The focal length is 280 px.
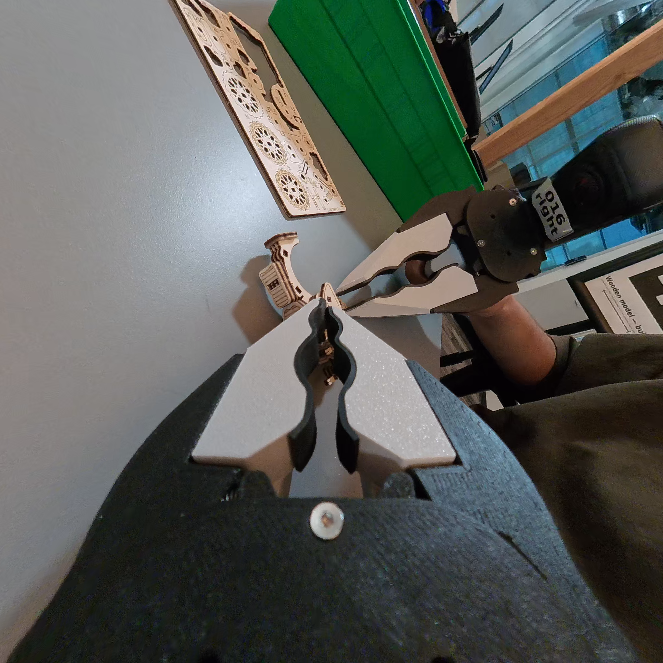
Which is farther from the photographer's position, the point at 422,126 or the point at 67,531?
the point at 422,126

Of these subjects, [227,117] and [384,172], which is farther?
[384,172]

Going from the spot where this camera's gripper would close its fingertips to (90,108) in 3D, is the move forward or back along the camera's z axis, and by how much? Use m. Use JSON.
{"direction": "back", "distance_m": 0.033}

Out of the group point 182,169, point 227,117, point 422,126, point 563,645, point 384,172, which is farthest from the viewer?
point 384,172

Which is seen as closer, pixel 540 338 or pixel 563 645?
pixel 563 645

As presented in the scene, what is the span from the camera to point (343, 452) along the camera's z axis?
0.082 m

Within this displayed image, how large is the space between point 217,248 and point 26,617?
0.459 feet

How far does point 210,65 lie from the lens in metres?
0.184

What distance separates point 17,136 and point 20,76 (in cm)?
2.8

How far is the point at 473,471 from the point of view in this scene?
62 millimetres

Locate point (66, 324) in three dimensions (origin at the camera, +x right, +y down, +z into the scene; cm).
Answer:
(-8.8, -0.2, 9.2)

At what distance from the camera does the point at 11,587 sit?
69 mm

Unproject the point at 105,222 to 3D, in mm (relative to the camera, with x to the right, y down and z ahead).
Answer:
(-90, -43, 111)

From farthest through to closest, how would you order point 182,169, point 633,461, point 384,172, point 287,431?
point 384,172
point 633,461
point 182,169
point 287,431

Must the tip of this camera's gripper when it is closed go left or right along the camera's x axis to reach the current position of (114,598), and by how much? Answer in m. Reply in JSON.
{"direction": "left", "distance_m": 0.032}

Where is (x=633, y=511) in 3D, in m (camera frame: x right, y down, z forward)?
(0.220, 0.131, 0.203)

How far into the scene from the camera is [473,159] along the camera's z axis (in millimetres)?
1599

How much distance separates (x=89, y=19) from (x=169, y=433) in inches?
7.84

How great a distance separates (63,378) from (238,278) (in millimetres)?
84

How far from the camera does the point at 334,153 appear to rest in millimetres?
296

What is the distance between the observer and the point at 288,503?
0.052m

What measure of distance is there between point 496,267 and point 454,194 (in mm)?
64

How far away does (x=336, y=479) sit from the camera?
158 millimetres

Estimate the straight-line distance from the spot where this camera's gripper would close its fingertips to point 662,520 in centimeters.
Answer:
27.5

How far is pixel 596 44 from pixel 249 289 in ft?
21.915

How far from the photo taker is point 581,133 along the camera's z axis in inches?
173.48

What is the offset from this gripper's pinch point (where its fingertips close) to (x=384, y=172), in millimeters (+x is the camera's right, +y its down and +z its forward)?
(67, -187, 198)
